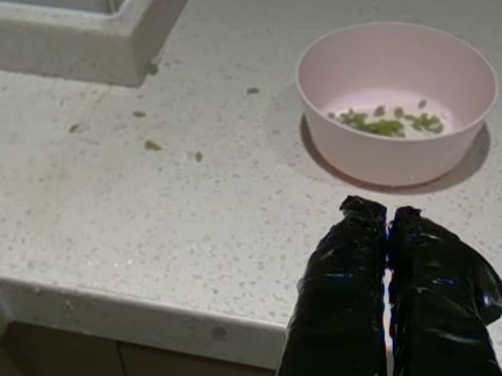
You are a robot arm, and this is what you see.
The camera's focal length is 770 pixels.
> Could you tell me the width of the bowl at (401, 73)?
11.6 cm
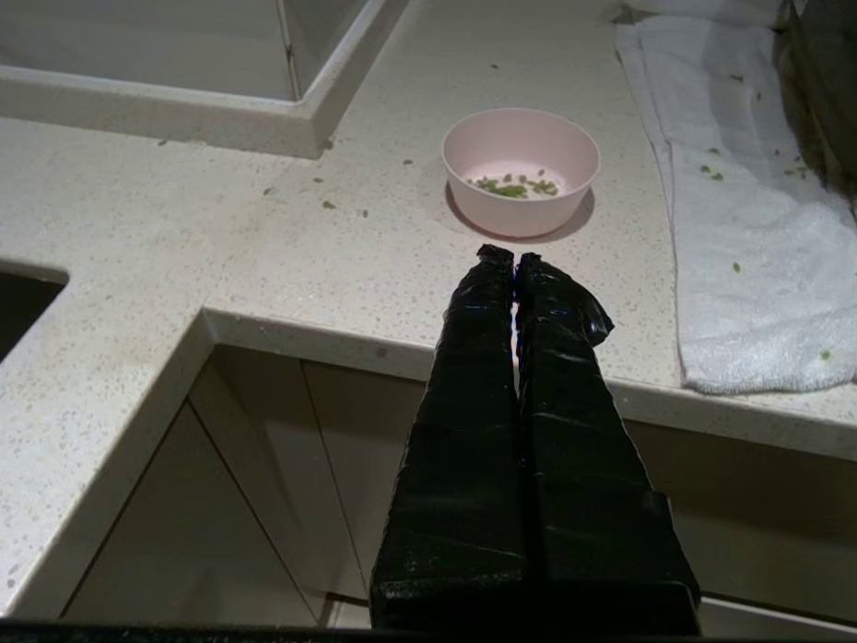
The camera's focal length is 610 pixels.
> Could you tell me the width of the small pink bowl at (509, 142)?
11.4 cm
